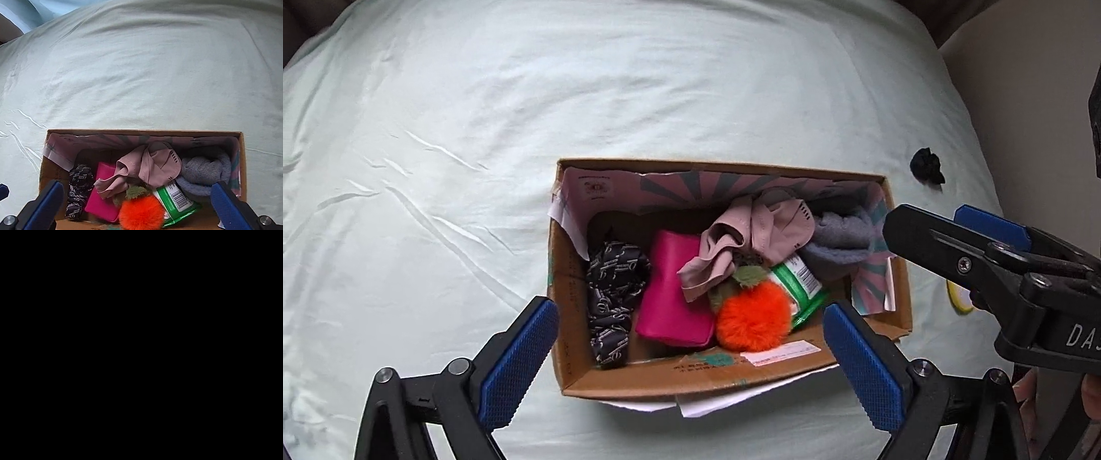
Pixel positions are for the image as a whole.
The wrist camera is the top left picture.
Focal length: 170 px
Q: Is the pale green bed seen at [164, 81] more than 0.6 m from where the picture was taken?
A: no
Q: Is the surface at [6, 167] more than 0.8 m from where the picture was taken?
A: no
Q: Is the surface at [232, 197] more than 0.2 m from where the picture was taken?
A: no
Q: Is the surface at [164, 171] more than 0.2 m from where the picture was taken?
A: yes
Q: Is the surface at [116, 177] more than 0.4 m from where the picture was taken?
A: no
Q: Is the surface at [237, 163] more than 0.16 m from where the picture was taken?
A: yes
